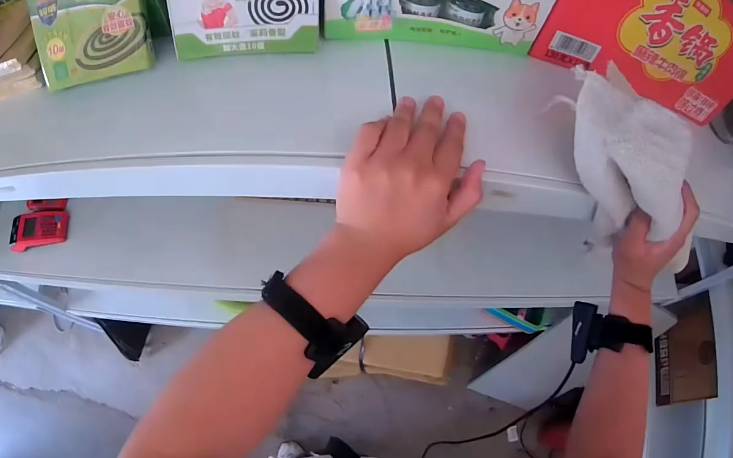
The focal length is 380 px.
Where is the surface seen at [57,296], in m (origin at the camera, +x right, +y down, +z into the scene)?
(-0.950, 0.197, 0.871)

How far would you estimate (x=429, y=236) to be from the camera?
11.76 inches

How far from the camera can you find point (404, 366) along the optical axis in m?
1.368

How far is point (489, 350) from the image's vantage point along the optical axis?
1402 millimetres

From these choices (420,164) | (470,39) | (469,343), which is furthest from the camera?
(469,343)

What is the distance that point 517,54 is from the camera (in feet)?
1.242

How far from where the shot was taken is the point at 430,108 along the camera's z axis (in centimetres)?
31.4

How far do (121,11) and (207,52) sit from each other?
0.327ft

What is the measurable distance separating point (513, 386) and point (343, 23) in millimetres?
1553

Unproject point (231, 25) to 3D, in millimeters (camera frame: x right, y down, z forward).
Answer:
(-118, -194, 301)

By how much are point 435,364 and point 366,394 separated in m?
0.314

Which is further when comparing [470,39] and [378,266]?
[470,39]

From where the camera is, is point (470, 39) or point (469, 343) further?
point (469, 343)

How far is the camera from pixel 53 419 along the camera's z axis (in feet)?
3.621

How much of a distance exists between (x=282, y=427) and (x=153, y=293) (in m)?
0.818

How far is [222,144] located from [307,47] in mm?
126

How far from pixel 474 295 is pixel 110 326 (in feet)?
4.075

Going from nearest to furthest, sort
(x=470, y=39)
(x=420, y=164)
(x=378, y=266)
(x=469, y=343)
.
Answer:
(x=420, y=164) < (x=378, y=266) < (x=470, y=39) < (x=469, y=343)

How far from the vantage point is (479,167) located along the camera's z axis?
0.943ft

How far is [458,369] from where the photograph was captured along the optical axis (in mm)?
1456

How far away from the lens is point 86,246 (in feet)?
2.139

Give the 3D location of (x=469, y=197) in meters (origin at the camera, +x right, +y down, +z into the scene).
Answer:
(0.082, -0.026, 0.292)

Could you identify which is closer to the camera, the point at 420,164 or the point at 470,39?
the point at 420,164
